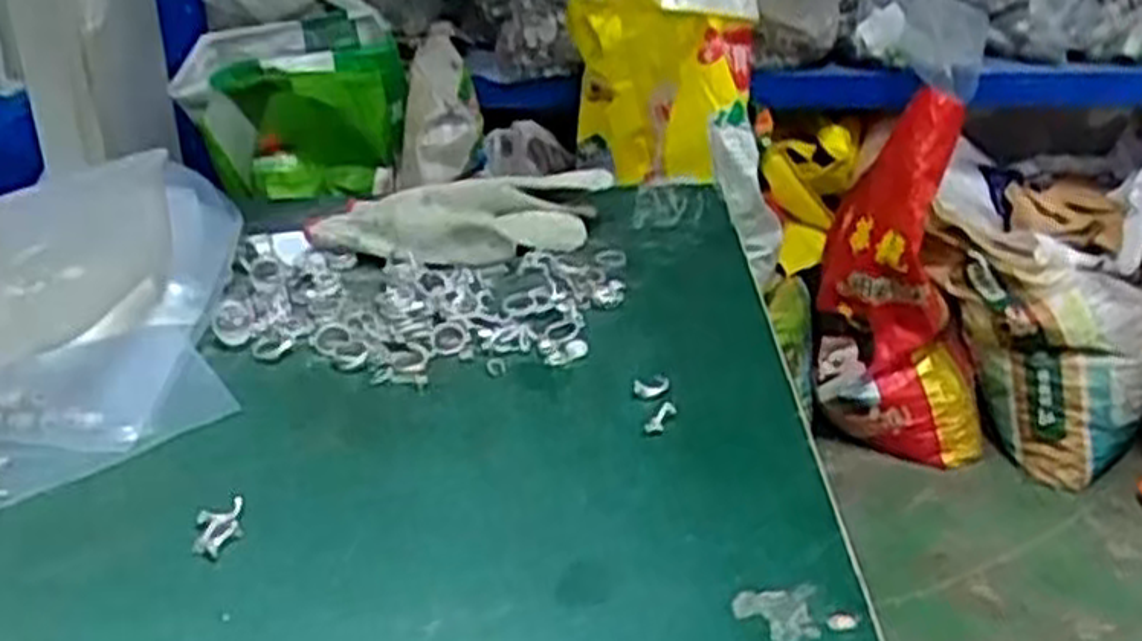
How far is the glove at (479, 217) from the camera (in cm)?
75.6
